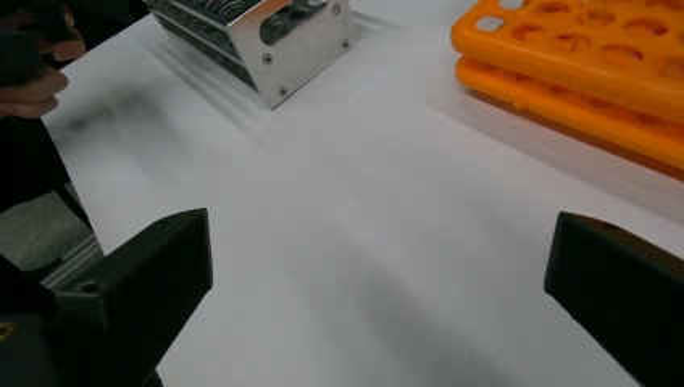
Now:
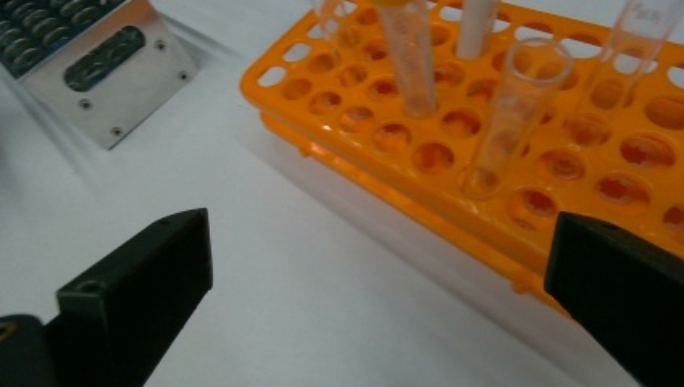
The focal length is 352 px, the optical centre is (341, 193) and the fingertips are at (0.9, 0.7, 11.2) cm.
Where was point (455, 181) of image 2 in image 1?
out of view
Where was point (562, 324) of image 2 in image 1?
out of view
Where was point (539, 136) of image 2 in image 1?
out of view
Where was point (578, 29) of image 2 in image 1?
out of view
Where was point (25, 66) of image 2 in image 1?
[231, 16]
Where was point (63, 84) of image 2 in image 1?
[258, 35]
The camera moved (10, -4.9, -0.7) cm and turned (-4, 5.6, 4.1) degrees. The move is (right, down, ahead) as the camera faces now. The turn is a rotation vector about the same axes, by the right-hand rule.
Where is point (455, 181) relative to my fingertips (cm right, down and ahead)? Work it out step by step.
Match in image 1: out of view, so can't triangulate
Estimated depth ~ 14.7 cm
Right of the camera = (x - centre x) * depth / focal length = (455 - 341) * 14.7 / 352 = 4.8 cm
Down from the camera = (y - centre y) * depth / focal length = (181 - 193) * 14.7 / 352 = -0.5 cm
Offset = (right, down, depth) - fingertips = (4.8, -0.5, 14.7) - (0.9, 0.7, 11.2) = (3.9, -1.2, 3.5) cm
Between the fingers? no
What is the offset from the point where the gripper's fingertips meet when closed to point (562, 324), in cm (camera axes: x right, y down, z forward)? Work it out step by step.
Match in image 1: out of view, so can't triangulate
Estimated depth ~ 15.2 cm
Right of the camera = (x - centre x) * depth / focal length = (562 - 341) * 15.2 / 352 = 9.5 cm
Down from the camera = (y - centre y) * depth / focal length = (324 - 193) * 15.2 / 352 = 5.7 cm
Offset = (right, down, depth) - fingertips = (9.5, 5.7, 15.2) - (0.9, 0.7, 11.2) = (8.6, 5.0, 4.0) cm
Between the fingers? no
